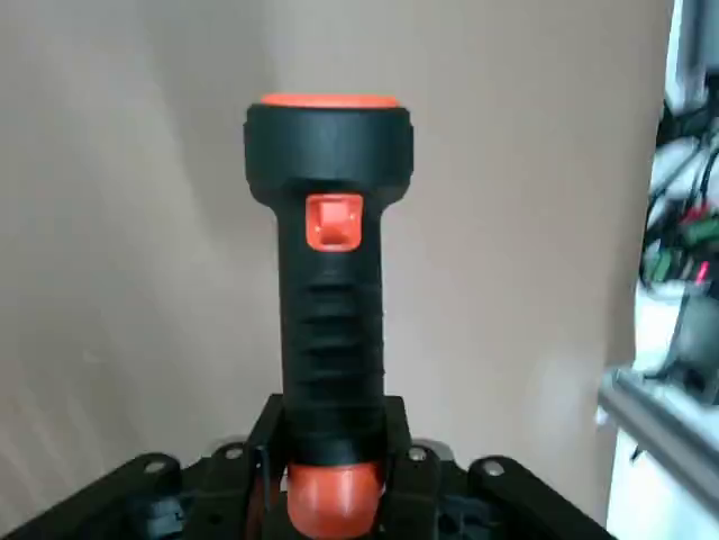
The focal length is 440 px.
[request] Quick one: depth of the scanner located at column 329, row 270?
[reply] I'd estimate 11.9 centimetres.
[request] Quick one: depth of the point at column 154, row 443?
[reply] I'd estimate 39.8 centimetres.
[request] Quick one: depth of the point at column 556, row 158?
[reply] I'd estimate 37.1 centimetres.
